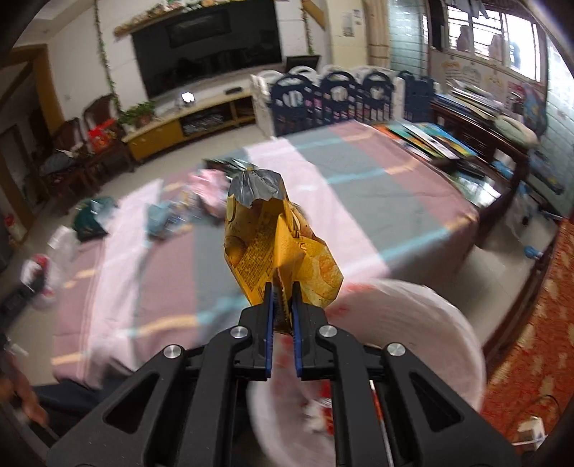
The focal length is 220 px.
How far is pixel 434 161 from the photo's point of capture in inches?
17.38

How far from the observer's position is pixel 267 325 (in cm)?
8.0

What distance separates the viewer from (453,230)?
313mm

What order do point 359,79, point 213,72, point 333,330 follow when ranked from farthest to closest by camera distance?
point 213,72
point 359,79
point 333,330

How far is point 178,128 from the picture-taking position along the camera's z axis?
1.905 metres

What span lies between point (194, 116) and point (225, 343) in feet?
7.956

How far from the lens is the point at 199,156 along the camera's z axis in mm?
1842

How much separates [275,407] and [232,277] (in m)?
0.190

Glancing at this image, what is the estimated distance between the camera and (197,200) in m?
0.459

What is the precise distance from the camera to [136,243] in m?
0.394

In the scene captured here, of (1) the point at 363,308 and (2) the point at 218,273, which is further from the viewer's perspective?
(2) the point at 218,273

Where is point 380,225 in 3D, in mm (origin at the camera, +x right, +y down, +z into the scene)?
(162, -12, 346)

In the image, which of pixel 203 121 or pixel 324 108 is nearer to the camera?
pixel 324 108

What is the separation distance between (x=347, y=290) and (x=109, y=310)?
15.54 inches

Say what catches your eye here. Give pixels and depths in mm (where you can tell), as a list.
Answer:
- yellow snack bag (278, 247)
- white bin (413, 323): 257 mm

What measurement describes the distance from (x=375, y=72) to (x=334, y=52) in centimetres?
97.4

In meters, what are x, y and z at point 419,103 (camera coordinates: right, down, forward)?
(1.321, -1.258, 1.577)

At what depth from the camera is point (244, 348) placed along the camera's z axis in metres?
0.070
